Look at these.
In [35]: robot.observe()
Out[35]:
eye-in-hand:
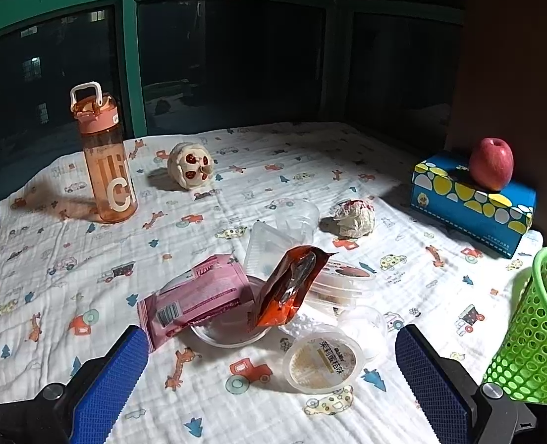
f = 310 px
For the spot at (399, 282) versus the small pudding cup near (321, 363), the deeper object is the spot at (399, 282).
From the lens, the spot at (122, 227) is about 46 centimetres away.
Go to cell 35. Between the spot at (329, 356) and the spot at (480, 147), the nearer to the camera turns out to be the spot at (329, 356).
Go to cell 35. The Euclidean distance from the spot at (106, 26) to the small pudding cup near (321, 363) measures 74 centimetres.
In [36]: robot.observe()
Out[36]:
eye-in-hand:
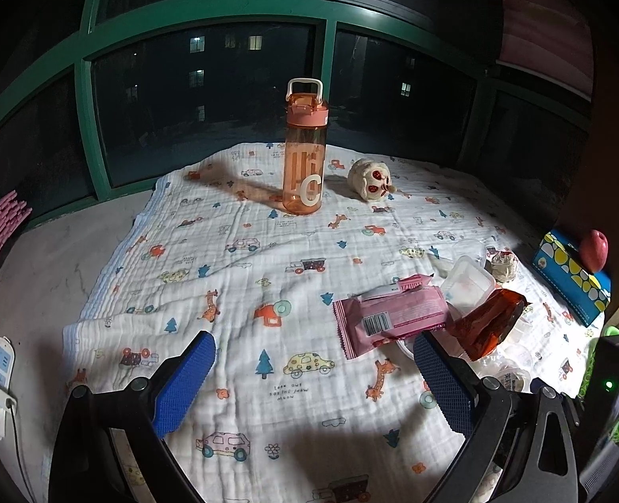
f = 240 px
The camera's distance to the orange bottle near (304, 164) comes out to 39 centimetres.
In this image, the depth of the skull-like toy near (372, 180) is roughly 46 centimetres.
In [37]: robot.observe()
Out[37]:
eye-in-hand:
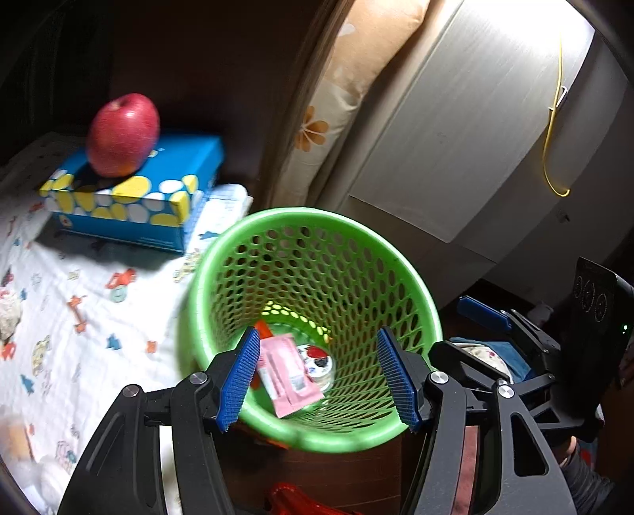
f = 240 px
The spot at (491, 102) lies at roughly 34 centimetres from the camera.
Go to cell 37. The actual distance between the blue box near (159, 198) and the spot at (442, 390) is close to 24 centimetres.
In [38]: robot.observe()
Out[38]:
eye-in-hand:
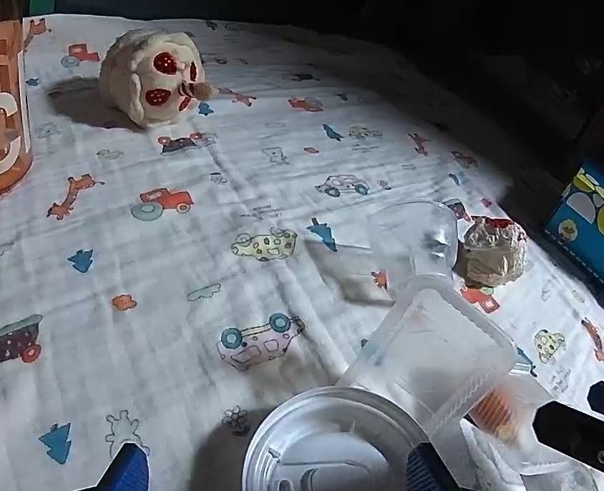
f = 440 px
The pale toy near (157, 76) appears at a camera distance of 33 centimetres.
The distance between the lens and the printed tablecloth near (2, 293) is 21 centimetres.
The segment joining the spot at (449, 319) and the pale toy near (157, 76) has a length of 28 centimetres.
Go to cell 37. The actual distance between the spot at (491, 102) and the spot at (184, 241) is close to 65 centimetres.
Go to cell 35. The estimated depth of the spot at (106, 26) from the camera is 50 centimetres.
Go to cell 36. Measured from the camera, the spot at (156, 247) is 35 centimetres away.
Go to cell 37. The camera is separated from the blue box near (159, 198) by 18 centimetres.
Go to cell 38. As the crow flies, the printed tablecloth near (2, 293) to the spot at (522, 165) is 64 centimetres.
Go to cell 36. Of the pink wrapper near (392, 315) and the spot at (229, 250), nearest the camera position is the pink wrapper near (392, 315).
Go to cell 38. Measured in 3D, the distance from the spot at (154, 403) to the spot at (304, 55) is 56 centimetres.
